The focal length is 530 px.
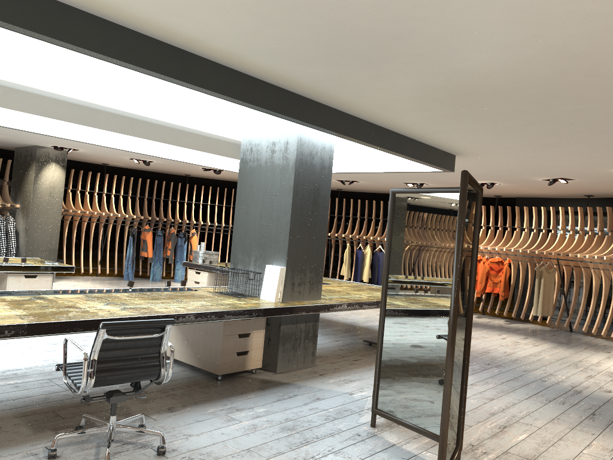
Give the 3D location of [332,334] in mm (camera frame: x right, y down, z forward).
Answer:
(393, 1715, 8012)

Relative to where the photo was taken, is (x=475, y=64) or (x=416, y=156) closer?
(x=475, y=64)

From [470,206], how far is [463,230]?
399 millimetres

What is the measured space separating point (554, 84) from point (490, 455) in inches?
110

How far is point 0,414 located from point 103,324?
1478 millimetres

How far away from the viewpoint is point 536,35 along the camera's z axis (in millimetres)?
3188

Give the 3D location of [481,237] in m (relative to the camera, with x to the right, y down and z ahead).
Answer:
(4.08, 0.39, 12.36)

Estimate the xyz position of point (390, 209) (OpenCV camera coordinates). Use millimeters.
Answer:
(664, -87, 4220)

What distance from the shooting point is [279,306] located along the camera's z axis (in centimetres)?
516

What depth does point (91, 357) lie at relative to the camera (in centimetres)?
308

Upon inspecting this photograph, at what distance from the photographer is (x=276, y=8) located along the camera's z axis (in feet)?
10.3

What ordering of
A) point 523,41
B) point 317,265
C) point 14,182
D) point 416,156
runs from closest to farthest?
point 523,41 < point 317,265 < point 416,156 < point 14,182

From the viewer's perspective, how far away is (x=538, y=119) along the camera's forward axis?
5.15 metres

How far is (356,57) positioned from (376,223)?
17.6 metres

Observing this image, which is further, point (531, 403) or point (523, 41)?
point (531, 403)

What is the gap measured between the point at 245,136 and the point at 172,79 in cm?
217

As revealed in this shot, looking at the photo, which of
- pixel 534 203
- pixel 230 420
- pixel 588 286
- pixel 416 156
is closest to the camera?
pixel 230 420

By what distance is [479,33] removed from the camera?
3.24m

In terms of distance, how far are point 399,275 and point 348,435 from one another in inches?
49.3

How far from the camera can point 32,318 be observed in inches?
140

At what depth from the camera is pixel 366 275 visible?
42.2 feet

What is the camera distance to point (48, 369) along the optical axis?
4935 mm

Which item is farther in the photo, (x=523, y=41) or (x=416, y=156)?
(x=416, y=156)
